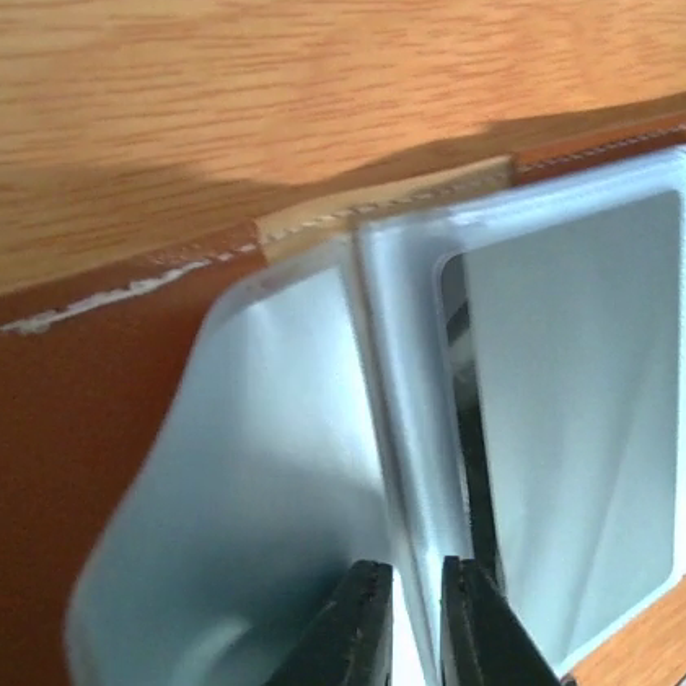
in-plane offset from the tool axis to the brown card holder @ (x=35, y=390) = left 1.7 inches, then up 1.5 inches
